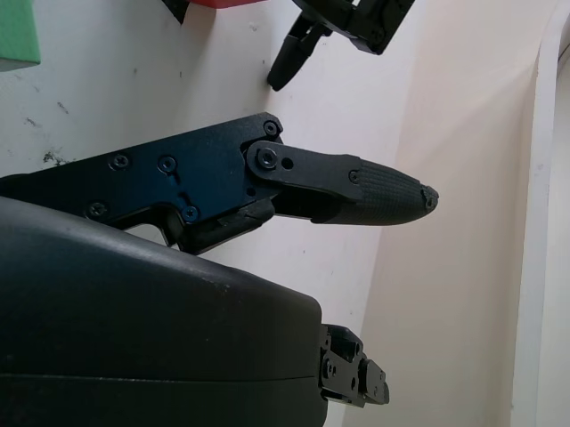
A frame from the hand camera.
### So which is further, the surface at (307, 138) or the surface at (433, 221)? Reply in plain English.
The surface at (433, 221) is farther.

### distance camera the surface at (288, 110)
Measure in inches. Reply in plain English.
Roughly 13.2in from the viewpoint.

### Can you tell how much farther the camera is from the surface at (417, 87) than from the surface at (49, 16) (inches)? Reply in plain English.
Estimated 20.0in.

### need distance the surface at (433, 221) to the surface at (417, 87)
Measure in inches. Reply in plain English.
It comes to 10.6in.

